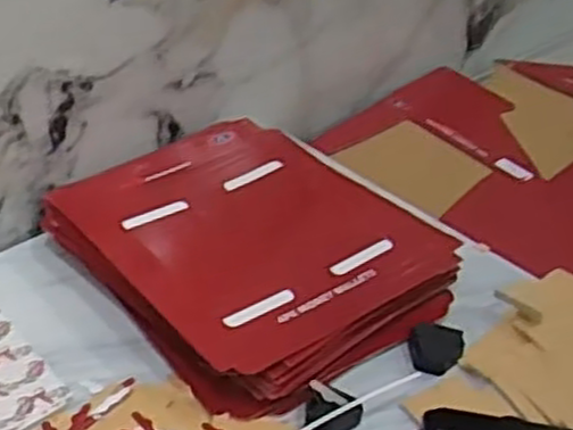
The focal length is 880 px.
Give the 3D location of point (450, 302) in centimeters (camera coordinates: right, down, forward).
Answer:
(12.7, 6.8, 68.1)

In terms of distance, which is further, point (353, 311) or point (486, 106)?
point (486, 106)

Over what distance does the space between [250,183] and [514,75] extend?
45.7 centimetres

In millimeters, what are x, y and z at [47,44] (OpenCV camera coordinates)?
(-183, -129, 670)

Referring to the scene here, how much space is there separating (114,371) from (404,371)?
205 mm

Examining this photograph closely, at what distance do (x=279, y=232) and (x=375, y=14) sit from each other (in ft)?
1.17

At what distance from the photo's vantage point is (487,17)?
107.3 centimetres

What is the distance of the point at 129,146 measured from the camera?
76.3cm

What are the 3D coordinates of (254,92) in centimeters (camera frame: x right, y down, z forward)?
(-3.2, -11.8, 85.3)

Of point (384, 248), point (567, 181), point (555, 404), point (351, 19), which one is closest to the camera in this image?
point (555, 404)

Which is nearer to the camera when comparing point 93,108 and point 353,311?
point 353,311

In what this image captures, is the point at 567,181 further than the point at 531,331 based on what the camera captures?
Yes

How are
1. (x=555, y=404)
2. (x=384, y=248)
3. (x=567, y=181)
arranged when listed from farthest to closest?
(x=567, y=181)
(x=384, y=248)
(x=555, y=404)

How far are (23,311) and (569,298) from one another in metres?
0.41

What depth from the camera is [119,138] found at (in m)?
0.75

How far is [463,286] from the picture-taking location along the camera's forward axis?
26.88 inches

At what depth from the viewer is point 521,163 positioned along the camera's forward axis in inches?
35.65

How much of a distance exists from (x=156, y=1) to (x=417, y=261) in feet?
0.97

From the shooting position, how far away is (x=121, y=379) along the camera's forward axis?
59.8 centimetres

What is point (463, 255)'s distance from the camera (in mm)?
668

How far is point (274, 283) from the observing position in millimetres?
636

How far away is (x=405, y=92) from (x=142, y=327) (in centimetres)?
52.4

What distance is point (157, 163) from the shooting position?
2.527 feet
